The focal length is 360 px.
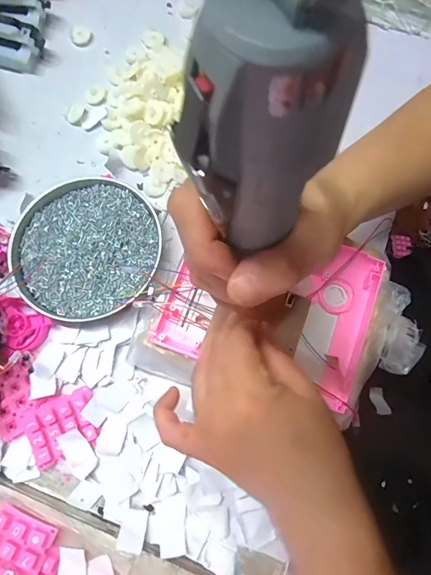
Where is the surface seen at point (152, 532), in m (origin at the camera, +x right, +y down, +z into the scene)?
(-0.051, 0.199, 0.296)

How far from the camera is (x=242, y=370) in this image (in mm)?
207

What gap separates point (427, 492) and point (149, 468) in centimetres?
27.3

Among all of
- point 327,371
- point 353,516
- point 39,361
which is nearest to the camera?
point 353,516

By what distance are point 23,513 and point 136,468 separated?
0.090 m

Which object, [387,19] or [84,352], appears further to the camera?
[387,19]

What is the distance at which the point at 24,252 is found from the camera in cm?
33.8

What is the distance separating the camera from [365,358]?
0.303m

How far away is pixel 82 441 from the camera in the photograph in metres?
0.305

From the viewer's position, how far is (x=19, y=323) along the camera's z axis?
0.324 metres

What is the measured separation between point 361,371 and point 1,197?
1.245 feet

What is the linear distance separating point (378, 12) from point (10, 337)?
1.745 feet

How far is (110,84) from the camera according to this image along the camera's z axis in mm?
399

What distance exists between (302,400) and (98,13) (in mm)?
474

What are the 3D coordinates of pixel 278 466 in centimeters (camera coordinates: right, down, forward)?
(3.5, 10.0, 20.2)

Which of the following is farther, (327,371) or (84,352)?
(84,352)

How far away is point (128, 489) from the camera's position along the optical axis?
0.995 feet

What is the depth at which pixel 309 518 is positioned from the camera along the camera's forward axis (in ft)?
0.675

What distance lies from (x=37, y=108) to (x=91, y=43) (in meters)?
0.100

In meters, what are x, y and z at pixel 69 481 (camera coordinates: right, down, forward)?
(-0.124, 0.164, 0.308)

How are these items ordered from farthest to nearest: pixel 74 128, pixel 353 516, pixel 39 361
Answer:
pixel 74 128 → pixel 39 361 → pixel 353 516

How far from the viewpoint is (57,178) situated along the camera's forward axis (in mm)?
372
